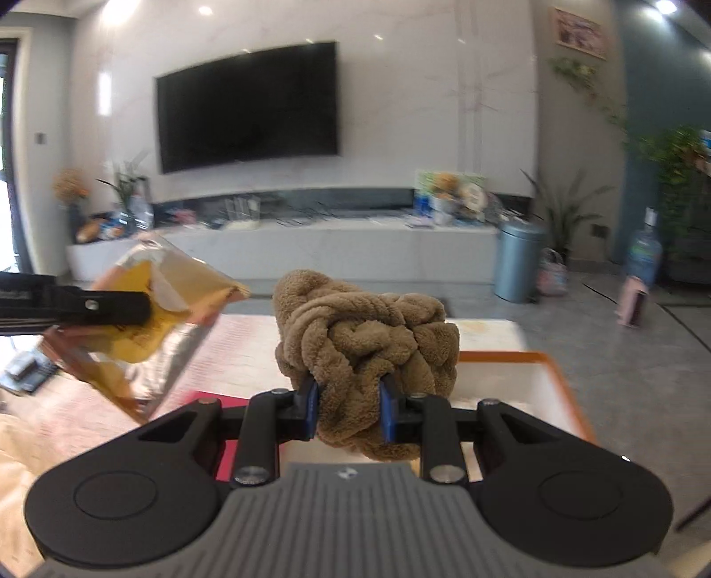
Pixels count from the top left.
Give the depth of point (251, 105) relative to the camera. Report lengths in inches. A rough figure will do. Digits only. 62
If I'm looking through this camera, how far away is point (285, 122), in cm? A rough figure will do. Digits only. 161
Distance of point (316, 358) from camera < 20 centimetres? yes
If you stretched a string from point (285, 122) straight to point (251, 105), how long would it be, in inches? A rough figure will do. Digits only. 9
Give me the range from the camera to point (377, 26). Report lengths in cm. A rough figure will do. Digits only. 138
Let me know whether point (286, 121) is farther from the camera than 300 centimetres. no
